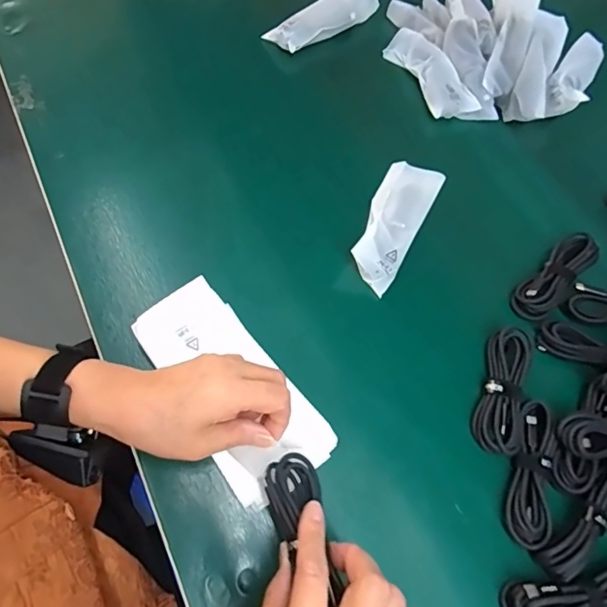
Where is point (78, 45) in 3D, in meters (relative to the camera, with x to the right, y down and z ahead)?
(-0.303, -0.347, 0.575)

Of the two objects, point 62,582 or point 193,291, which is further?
point 193,291

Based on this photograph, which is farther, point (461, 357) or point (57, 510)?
point (461, 357)

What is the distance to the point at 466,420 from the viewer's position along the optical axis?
45.7cm

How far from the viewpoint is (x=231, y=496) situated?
39.4 centimetres

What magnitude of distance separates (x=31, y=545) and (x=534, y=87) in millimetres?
655

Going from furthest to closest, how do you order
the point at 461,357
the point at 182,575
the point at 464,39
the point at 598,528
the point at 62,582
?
the point at 464,39 → the point at 461,357 → the point at 598,528 → the point at 182,575 → the point at 62,582

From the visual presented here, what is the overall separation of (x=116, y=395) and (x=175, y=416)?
0.046m

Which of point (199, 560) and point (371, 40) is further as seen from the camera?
point (371, 40)

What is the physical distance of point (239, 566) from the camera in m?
0.382

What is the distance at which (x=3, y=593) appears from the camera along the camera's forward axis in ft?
0.746

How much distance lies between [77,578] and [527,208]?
562mm

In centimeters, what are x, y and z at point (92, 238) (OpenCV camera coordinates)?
(-21.5, -6.7, 45.7)

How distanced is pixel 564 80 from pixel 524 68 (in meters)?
0.050

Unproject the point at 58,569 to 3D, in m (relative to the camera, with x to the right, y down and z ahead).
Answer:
(-0.136, 0.143, 0.264)

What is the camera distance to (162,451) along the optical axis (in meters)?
0.322

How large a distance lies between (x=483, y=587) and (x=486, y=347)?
192mm

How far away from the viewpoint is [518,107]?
585 mm

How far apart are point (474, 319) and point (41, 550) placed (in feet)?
1.349

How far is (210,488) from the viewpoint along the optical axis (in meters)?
0.393

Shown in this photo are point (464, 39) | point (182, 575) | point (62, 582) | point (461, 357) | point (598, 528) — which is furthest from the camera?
point (464, 39)

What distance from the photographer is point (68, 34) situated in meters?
0.580

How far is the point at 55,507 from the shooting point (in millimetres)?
287
